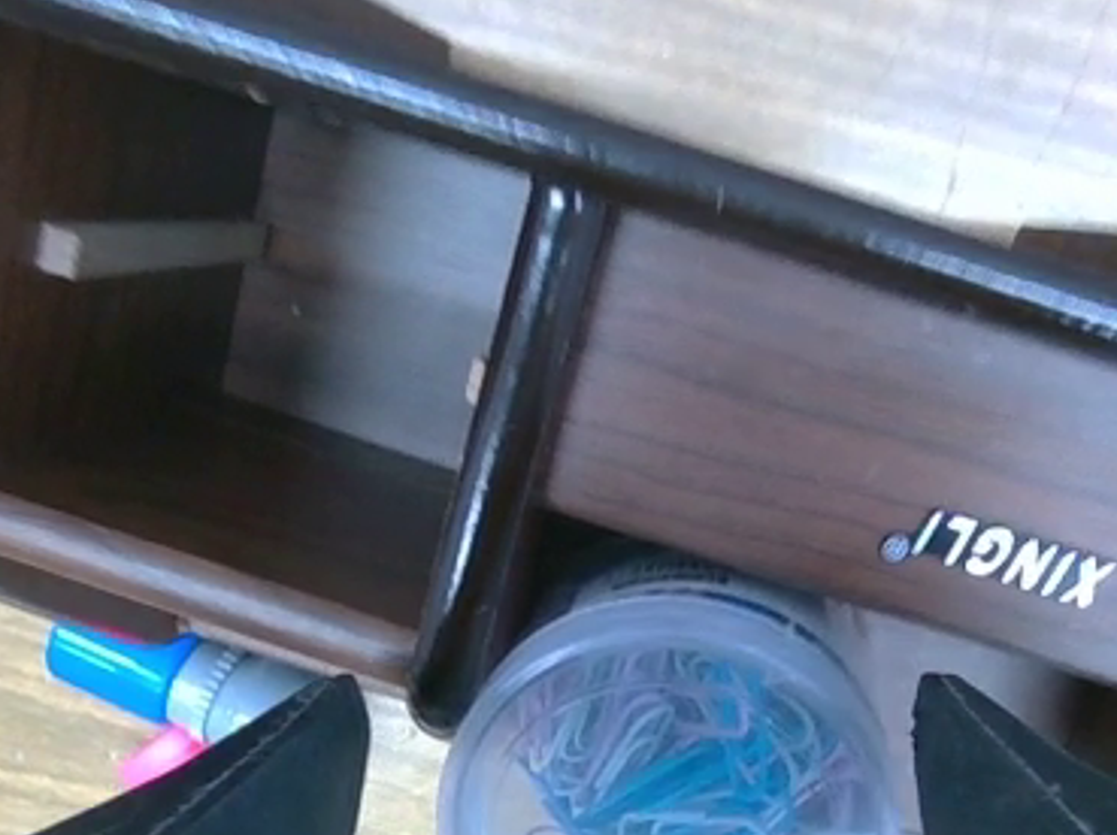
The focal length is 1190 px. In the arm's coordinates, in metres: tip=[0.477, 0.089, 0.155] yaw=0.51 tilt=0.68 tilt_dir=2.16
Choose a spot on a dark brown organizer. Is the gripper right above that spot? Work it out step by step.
Dark brown organizer: pixel (301, 331)
Going straight down, the gripper lands at: (636, 699)
Gap right in the picture: about -0.075 m
Gap up in the picture: about 0.046 m
Picture right, in the arm's axes = (cos(yaw), sin(yaw)) = (cos(0.51), sin(0.51)) = (0.873, 0.488)
Picture up, in the arm's axes = (-sin(yaw), cos(yaw)) = (-0.488, 0.873)
Move = gap right * picture right + gap up * picture up = -0.075 * (0.873, 0.488) + 0.046 * (-0.488, 0.873) = (-0.088, 0.004) m
New position = tip + move = (0.477, 0.089) + (-0.088, 0.004) = (0.389, 0.093) m
Distance to move = sqrt((-0.088)^2 + 0.004^2) = 0.088 m
Lined up (within 0.02 m)? 0.088 >= 0.02, so no
